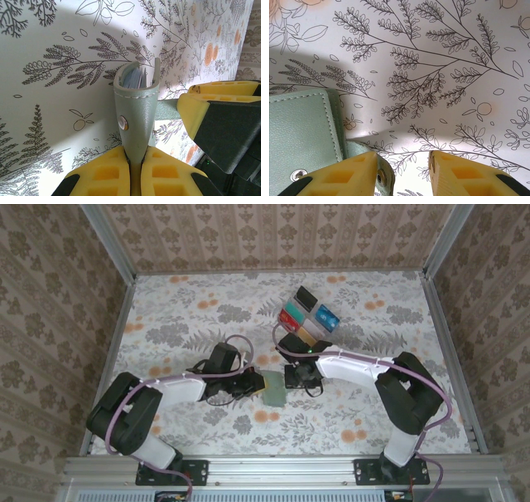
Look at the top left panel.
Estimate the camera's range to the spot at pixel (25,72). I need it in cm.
By my estimate, the spot at pixel (25,72) is 7.5 cm from the camera.
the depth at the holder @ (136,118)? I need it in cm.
The estimated depth of the holder @ (136,118) from the camera is 7.5 cm.
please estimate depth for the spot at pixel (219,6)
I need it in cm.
The scene depth at the spot at pixel (219,6) is 26.0 cm.
